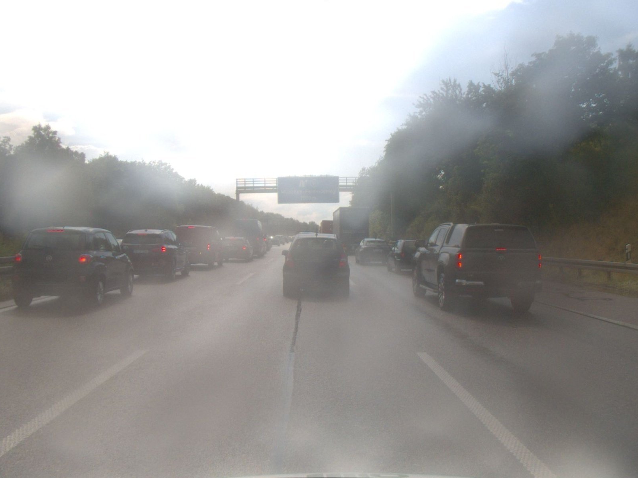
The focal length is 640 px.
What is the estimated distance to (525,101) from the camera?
127 feet

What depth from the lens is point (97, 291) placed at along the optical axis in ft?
43.9

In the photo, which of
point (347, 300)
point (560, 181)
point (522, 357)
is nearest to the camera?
point (522, 357)

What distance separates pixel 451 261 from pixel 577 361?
5038 mm

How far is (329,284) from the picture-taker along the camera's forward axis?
636 inches

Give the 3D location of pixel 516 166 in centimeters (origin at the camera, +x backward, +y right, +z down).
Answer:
(-3983, 1226, -427)

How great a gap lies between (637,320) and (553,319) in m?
1.51

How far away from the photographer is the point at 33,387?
6.59 metres

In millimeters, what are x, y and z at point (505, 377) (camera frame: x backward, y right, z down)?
(-7152, 2066, 1465)

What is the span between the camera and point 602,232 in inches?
1295

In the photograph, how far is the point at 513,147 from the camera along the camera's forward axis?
129ft

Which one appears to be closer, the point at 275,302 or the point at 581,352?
the point at 581,352

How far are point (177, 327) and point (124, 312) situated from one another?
2.83m

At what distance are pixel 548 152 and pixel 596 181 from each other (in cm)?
512

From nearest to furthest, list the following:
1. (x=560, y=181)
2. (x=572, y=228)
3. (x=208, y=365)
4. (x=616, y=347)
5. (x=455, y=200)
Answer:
1. (x=208, y=365)
2. (x=616, y=347)
3. (x=572, y=228)
4. (x=560, y=181)
5. (x=455, y=200)

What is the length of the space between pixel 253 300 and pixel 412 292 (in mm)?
4876

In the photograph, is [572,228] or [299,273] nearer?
[299,273]

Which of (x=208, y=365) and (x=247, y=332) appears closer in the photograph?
(x=208, y=365)

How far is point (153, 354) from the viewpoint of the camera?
27.3 ft

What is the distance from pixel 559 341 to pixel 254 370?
4.80 meters

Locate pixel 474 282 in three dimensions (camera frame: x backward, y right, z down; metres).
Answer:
(-12.59, 3.05, 0.82)

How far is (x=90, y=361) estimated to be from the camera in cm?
783

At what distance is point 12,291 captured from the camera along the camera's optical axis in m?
15.5
